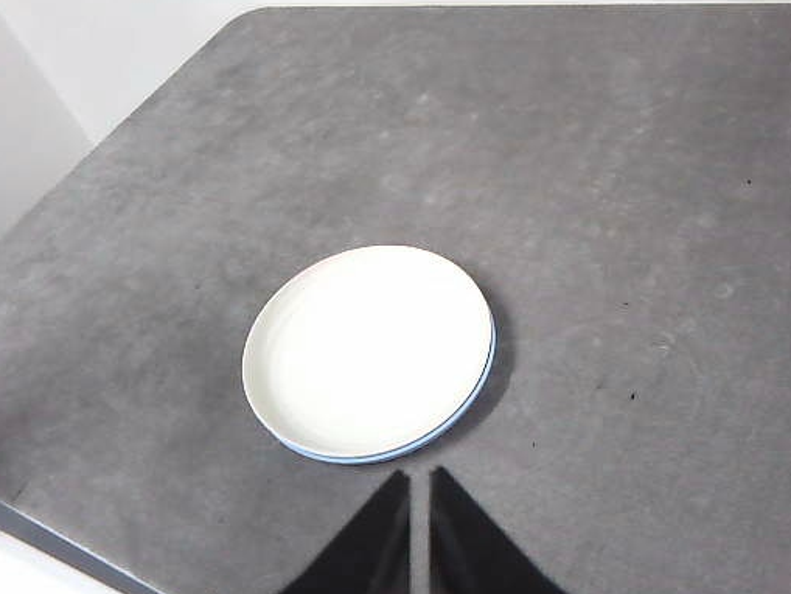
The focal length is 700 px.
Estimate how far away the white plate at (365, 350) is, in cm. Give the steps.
Real size: about 20.0 cm
Opposite edges: (280, 442), (456, 266)
Size in the image = sqrt((456 - 280)^2 + (442 - 266)^2) = 249 px
Distance = focal length * real size / size in the image = 700 * 20.0 / 249 = 56.2 cm
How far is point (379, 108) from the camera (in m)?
0.82
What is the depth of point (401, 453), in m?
0.50
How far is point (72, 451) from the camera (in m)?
0.60
